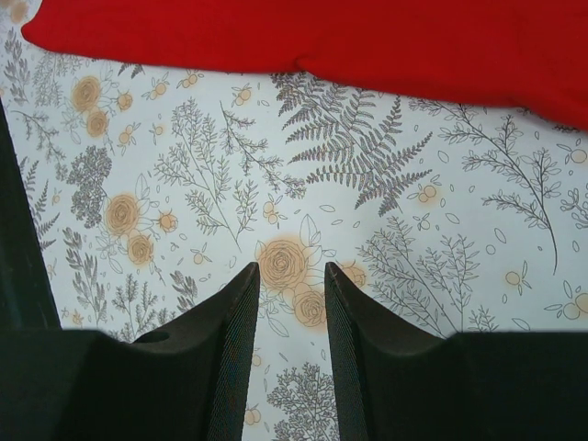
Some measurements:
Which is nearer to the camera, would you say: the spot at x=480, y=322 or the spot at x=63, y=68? spot at x=480, y=322
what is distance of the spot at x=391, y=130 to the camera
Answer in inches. 10.8
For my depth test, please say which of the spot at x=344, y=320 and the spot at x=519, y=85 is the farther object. spot at x=519, y=85
